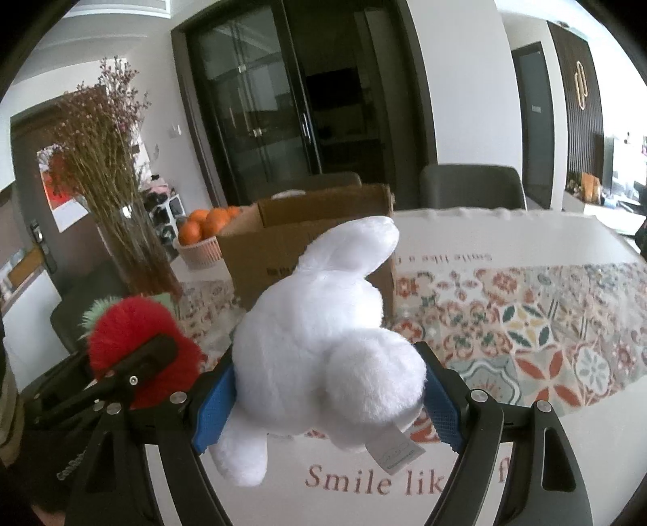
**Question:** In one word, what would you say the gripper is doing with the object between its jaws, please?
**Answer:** Holding

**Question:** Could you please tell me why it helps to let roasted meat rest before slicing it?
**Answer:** Resting lets the juices settle back through the meat, so less is lost when it is cut.

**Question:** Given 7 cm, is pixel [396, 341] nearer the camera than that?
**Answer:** Nope.

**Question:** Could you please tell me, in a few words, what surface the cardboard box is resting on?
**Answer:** A table with a patterned tablecloth.

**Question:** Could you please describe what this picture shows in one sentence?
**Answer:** A black gripper with blue pads holds a white plush toy above a table with a patterned covering, with a cardboard box, a basket of orange fruit and a vase of dried flowers nearby.

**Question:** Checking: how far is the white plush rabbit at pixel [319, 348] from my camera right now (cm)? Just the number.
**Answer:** 8.7

